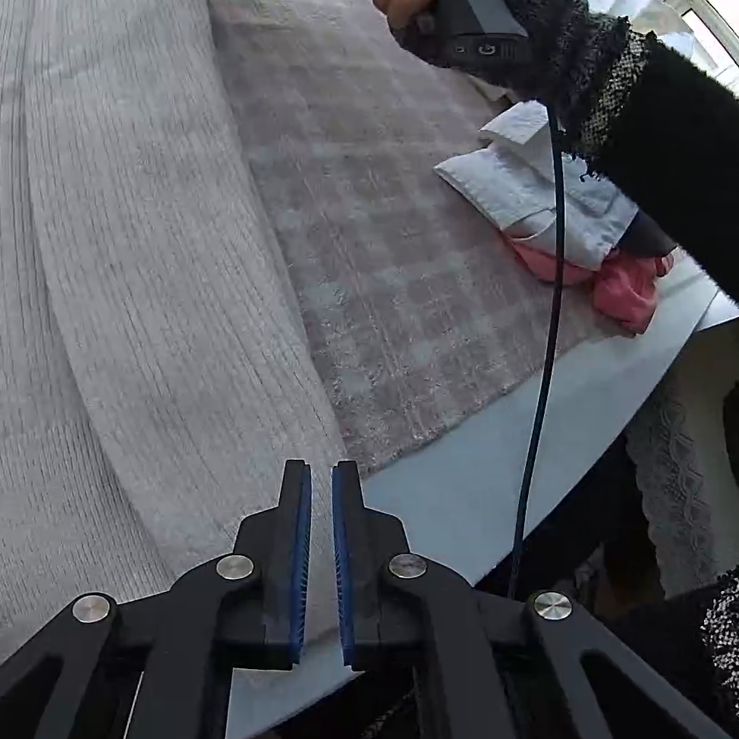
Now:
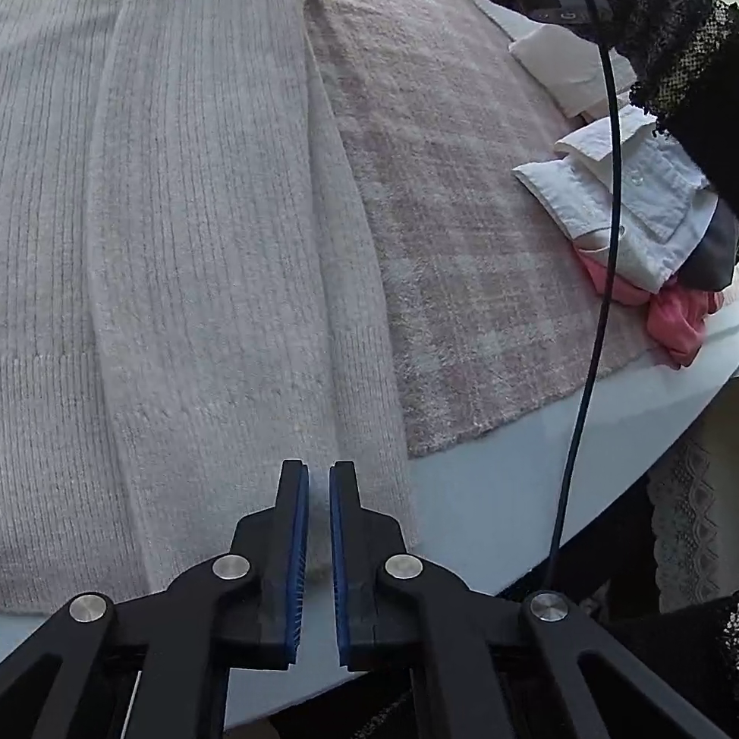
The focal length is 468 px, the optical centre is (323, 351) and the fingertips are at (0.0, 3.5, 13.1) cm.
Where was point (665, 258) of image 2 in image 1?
[603, 232]
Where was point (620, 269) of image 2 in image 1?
[562, 247]
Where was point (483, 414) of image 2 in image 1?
[422, 425]
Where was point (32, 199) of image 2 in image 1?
out of view
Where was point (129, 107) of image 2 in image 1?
[54, 174]
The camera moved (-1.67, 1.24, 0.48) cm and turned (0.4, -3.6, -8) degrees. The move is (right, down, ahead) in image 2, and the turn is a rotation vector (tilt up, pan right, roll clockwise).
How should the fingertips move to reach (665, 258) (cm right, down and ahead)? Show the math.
In image 1: (603, 232)
Lens distortion: too large to triangulate
Depth by eye ≈ 24.1 cm
Right of the camera ≈ 22.3 cm
Down from the camera ≈ -6.1 cm
From the fingertips = (right, down, depth) - fingertips = (22.3, -6.1, 24.1) - (0.0, 3.5, 13.1) = (22.3, -9.6, 11.0) cm
Between the fingers? no
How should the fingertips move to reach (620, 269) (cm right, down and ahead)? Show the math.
In image 1: (562, 247)
Lens distortion: too large to triangulate
Depth by eye ≈ 23.6 cm
Right of the camera ≈ 17.8 cm
Down from the camera ≈ -4.9 cm
From the fingertips = (right, down, depth) - fingertips = (17.8, -4.9, 23.6) - (0.0, 3.5, 13.1) = (17.8, -8.4, 10.5) cm
Between the fingers? no
